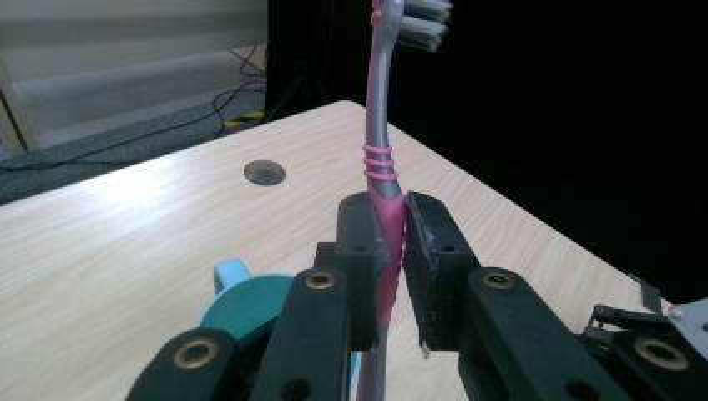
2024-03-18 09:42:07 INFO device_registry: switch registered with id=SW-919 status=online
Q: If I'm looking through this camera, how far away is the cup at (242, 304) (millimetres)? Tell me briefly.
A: 218 millimetres from the camera.
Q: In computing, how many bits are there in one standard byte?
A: Eight bits
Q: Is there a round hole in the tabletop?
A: Yes, there is.
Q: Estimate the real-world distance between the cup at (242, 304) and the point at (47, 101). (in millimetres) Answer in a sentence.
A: That's roughly 1813 millimetres.
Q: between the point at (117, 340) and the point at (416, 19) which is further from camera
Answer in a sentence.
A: The point at (117, 340) lies farther out.
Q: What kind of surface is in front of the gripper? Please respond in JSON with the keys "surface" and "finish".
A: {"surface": "table", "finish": "light wood grain"}
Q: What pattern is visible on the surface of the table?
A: The table has a light wood-grain pattern.
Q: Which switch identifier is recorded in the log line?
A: SW-919
